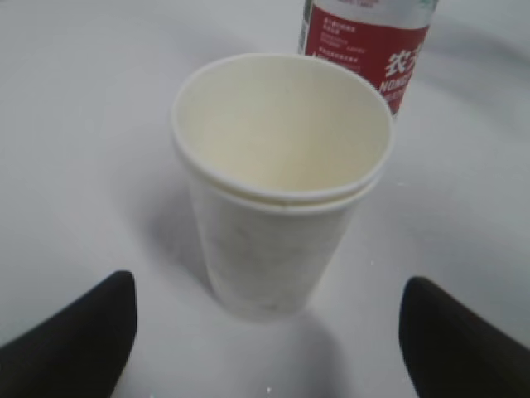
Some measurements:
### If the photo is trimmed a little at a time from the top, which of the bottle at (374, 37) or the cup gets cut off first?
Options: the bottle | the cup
the bottle

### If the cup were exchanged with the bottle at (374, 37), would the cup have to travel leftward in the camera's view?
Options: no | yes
no

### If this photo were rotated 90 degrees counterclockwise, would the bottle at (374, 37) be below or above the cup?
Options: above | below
above

